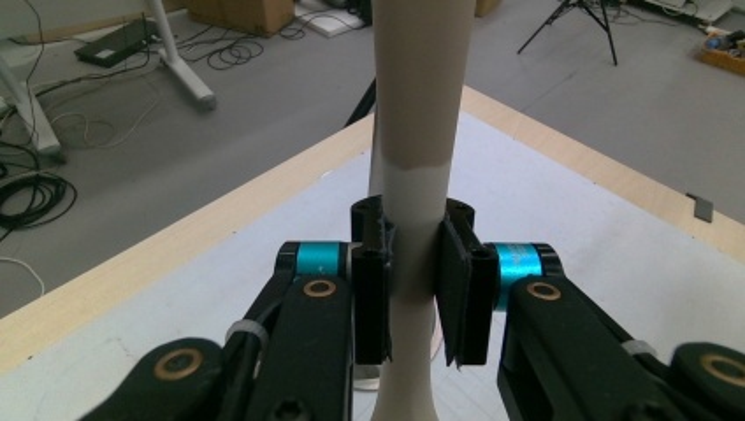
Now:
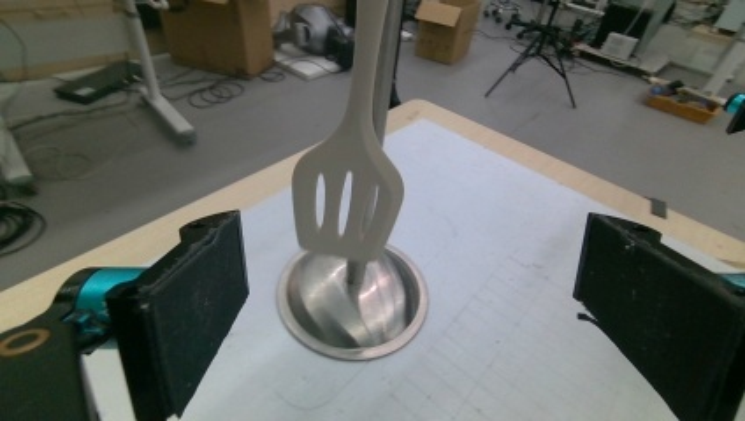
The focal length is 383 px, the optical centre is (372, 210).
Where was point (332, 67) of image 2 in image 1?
[355, 22]
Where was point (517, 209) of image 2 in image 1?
[545, 215]
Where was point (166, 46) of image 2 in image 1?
[182, 2]
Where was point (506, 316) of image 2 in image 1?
hidden
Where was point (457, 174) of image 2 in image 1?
[482, 172]
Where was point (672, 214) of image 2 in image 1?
[718, 218]
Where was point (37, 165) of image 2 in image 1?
[65, 133]
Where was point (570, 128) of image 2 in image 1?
[609, 89]
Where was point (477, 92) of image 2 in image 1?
[509, 48]
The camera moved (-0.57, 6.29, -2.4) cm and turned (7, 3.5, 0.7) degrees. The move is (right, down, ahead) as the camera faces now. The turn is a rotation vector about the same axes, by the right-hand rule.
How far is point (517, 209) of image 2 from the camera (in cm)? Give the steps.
Match in image 1: (545, 215)
Lens distortion: small
Without the rotation = (545, 215) rotated by (-7, -3.5, -0.7) degrees = (519, 259)
Shift in y = 259 − 209 = 50 px
Pixels from centre = 259 − 210 = 49 px
Depth = (focal length × move down − pixels from centre × move ahead) / shift = (383 × 6.29 − 49 × (-2.4)) / 50 = (2409.07 − (-117.6)) / 50 = 2526.67 / 50 = 50.5 cm
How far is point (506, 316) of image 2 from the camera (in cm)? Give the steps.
Match in image 1: hidden, so can't triangulate
Depth by eye ≈ 37.7 cm
